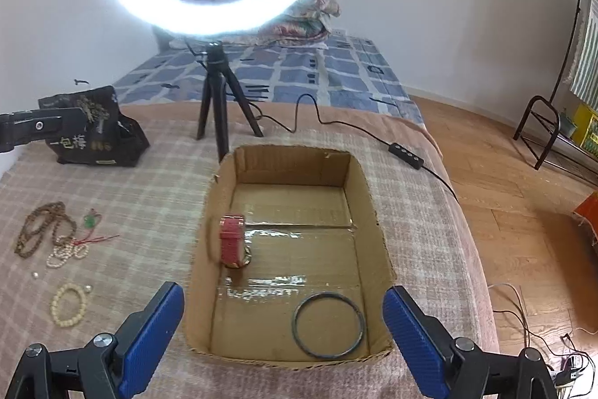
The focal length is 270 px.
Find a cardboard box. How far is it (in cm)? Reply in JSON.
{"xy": [314, 235], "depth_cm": 32.7}
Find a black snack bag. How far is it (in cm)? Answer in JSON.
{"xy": [112, 139], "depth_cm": 37.9}
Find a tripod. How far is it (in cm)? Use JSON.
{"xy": [220, 74], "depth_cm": 34.7}
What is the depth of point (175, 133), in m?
0.49
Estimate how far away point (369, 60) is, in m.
0.95
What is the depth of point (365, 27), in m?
1.27
